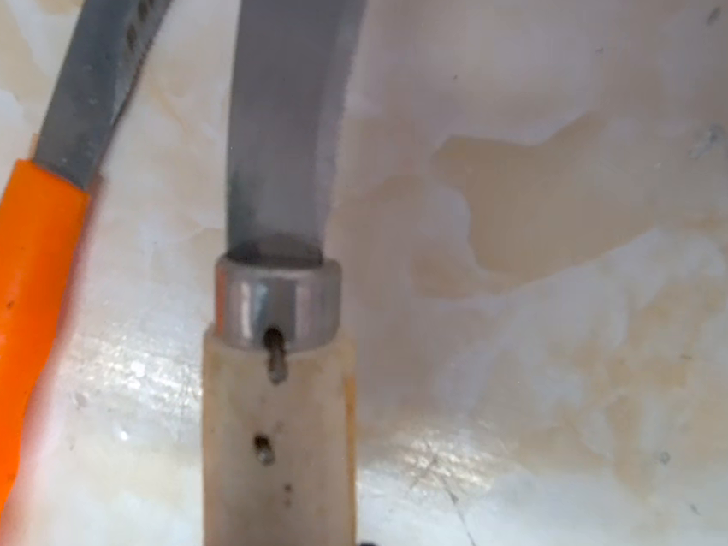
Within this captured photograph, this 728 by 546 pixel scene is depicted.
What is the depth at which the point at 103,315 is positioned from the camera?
117 millimetres

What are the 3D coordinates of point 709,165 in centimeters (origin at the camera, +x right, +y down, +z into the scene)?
(6.3, -1.9, 11.8)

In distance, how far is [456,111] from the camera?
0.113m

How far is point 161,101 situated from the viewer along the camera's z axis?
0.358 ft

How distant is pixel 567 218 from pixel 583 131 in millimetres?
16

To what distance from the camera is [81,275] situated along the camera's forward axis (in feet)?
0.377

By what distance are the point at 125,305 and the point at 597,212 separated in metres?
0.097

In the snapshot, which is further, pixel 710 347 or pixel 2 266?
pixel 710 347

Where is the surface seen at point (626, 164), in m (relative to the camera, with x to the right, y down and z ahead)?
(0.048, -0.019, 0.117)

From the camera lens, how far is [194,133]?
0.363 ft

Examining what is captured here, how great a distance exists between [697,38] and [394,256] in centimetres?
6.5

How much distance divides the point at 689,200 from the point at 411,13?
6.3 cm

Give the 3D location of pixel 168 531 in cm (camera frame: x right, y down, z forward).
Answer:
(-4.6, 5.5, 12.8)

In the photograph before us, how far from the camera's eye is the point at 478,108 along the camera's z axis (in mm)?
113

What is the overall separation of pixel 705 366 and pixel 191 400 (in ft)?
0.345

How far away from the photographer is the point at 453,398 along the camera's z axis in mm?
125

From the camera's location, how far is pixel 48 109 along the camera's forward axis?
104mm

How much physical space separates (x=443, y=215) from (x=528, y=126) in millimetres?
22

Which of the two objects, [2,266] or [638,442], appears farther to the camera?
[638,442]

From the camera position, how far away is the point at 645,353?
12.5 cm
